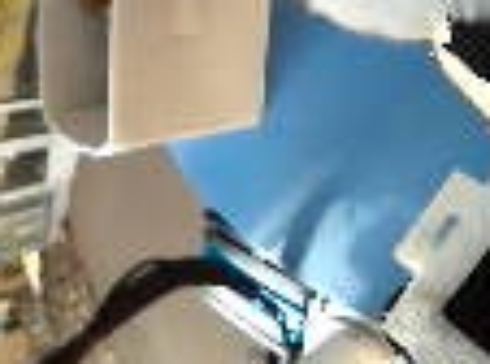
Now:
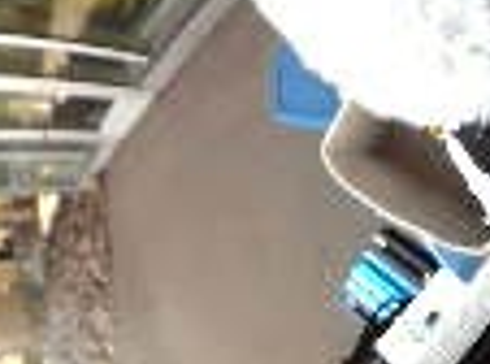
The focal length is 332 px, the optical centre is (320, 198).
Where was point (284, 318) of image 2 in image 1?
hidden
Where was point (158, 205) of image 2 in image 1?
[121, 237]
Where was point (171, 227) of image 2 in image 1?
[137, 254]
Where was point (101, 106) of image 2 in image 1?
[44, 155]
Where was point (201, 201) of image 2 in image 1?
[153, 222]
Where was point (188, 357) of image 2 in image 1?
out of view
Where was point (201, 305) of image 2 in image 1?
[183, 323]
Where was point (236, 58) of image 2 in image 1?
hidden
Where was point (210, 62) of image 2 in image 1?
hidden
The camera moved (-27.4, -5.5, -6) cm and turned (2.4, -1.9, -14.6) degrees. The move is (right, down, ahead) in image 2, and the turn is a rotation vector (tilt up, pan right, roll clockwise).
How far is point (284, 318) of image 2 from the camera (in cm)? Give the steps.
Match in image 1: hidden, so can't triangulate
Depth by eye ≈ 185.3 cm
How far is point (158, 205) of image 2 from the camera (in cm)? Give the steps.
Match in image 1: (121, 237)
Lens distortion: too large to triangulate
Depth by eye ≈ 278.3 cm
